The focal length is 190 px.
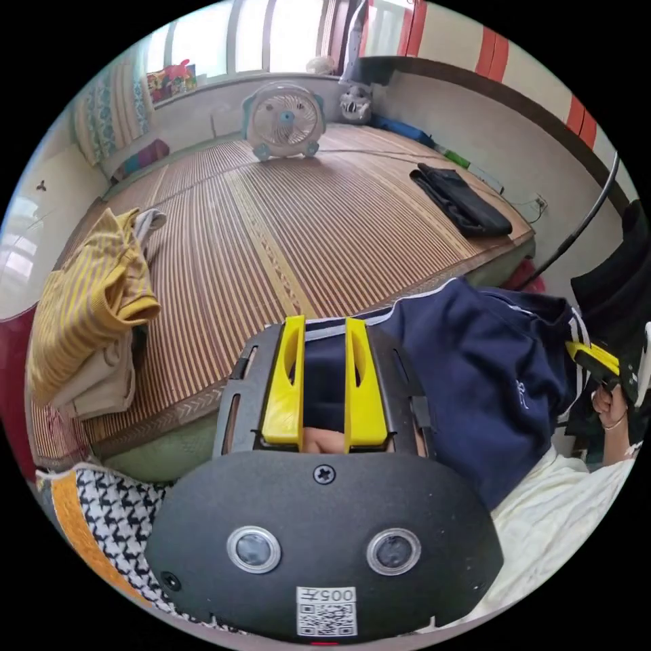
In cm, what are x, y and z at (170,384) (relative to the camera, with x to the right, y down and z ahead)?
(-28.6, 10.0, 26.7)

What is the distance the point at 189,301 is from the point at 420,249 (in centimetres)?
57.2

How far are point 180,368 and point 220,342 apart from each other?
95mm

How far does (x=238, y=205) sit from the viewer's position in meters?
0.461

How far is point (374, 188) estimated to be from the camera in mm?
569

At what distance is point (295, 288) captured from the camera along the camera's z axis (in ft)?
1.211

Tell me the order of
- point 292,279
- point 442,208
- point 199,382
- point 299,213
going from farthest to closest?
point 442,208
point 299,213
point 292,279
point 199,382

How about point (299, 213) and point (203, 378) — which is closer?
point (203, 378)

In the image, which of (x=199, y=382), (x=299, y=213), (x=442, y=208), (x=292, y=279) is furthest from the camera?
(x=442, y=208)

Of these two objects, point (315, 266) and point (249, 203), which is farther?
point (249, 203)

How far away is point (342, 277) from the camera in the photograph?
1.287 ft

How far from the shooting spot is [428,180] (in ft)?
1.923

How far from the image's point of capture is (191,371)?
28.4 cm

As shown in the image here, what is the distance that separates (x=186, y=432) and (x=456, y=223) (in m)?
0.929

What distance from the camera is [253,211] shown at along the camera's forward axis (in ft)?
1.477

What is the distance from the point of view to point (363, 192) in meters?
0.547

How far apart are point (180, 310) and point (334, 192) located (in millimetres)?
557

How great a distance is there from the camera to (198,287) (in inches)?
13.45

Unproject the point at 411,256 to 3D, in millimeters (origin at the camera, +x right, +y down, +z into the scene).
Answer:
(214, -185, 441)

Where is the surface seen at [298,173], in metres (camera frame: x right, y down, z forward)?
(-0.111, -0.589, 0.577)

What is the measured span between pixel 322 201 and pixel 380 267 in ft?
0.955

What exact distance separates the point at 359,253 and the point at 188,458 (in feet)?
1.855
